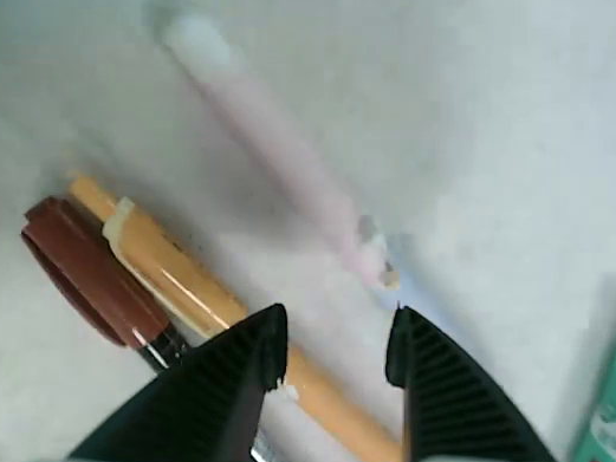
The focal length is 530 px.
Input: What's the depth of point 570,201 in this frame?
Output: 163 mm
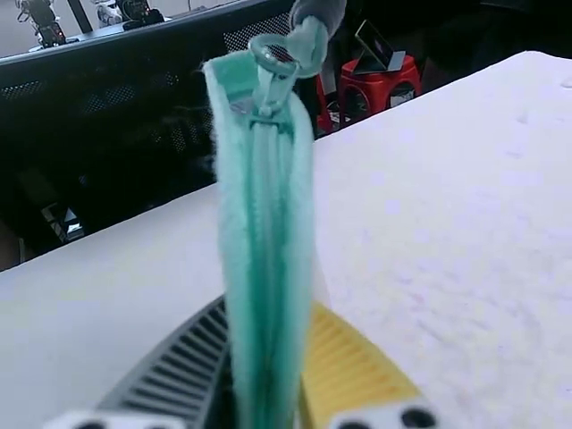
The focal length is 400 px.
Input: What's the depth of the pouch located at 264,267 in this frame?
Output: 106 mm
